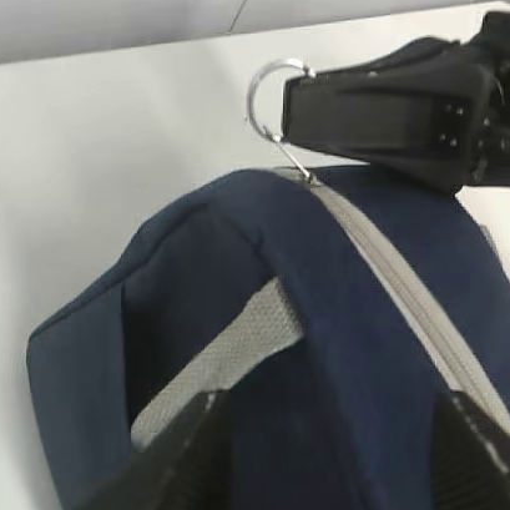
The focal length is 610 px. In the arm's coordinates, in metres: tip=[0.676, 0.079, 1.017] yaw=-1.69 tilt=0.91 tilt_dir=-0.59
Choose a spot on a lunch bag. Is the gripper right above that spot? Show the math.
Lunch bag: pixel (323, 304)
Going straight down, the gripper lands at: (66, 499)
Error right in the image ~ 0.021 m
Error up in the image ~ 0.042 m
Image right, in the arm's axes = (cos(yaw), sin(yaw)) = (cos(-1.69), sin(-1.69)) = (-0.119, -0.993)
Image up, in the arm's axes = (-sin(yaw), cos(yaw)) = (0.993, -0.119)
Move = error right * image right + error up * image up = 0.021 * (-0.119, -0.993) + 0.042 * (0.993, -0.119) = (0.039, -0.026) m
New position = tip + move = (0.676, 0.079) + (0.039, -0.026) = (0.715, 0.053) m
Distance to move = sqrt(0.039**2 + (-0.026)**2) = 0.047 m
Lined up (within 0.02 m)? 0.047 >= 0.02, so no
